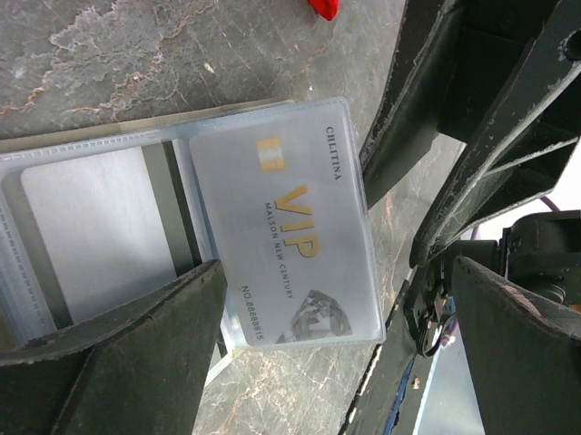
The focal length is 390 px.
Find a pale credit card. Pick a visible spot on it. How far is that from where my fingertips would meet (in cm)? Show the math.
Where the fingertips would meet: pixel (336, 268), depth ≈ 14.9 cm
Pale credit card: pixel (272, 154), depth ≈ 12.7 cm
Ahead = object depth - fingertip depth = 12.7 - 14.9 = -2.2 cm
Right of the fingertips ≈ -2.0 cm
Down from the fingertips ≈ -3.9 cm
Straight-line distance = √(ahead² + right² + down²) = √((-2.2)² + (-2.0)² + (-3.9)²) = 4.9 cm
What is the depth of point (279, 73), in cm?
20.9
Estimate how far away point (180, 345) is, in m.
0.106
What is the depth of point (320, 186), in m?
0.129
